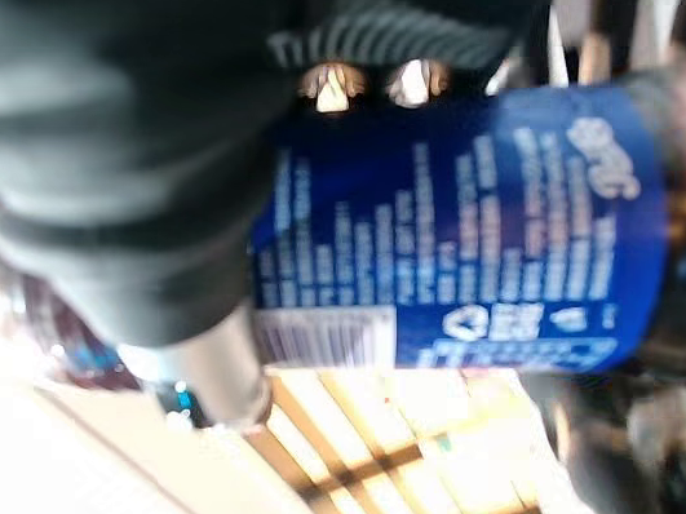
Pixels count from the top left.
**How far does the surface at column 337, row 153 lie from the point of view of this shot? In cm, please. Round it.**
9 centimeters

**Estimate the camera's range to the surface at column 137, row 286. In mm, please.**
67 millimeters

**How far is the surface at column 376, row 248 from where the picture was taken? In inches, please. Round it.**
3 inches

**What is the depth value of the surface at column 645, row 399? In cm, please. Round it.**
20 centimeters

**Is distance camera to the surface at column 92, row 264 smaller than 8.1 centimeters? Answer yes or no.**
Yes

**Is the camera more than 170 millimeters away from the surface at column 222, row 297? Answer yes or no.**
No

